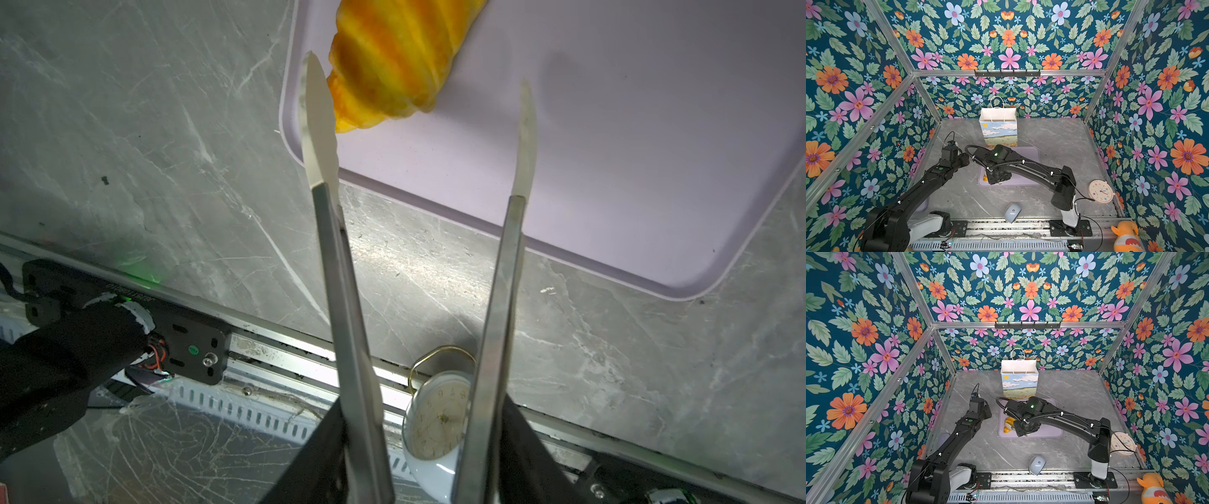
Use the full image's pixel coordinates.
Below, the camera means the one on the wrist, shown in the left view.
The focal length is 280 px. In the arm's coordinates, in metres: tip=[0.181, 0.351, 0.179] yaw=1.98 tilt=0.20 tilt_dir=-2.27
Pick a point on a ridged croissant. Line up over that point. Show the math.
Ridged croissant: at (392, 58)
Going straight down, the gripper lands at: (435, 247)
Gap right in the image ≈ -0.024 m
Gap up in the image ≈ 0.127 m
Image right, in the arm's axes = (cos(yaw), sin(yaw)) = (cos(1.98), sin(1.98)) = (-0.398, 0.917)
Image up, in the arm's axes = (-sin(yaw), cos(yaw)) = (-0.917, -0.398)
Move = gap right · image right + gap up · image up = -0.024 · (-0.398, 0.917) + 0.127 · (-0.917, -0.398) = (-0.107, -0.073) m
Target = tip + move = (0.181, 0.351) + (-0.107, -0.073) = (0.074, 0.278) m
Distance to move = √((-0.107)² + (-0.073)²) = 0.130 m
Lined up already (within 0.02 m)? 0.130 ≥ 0.02, so no
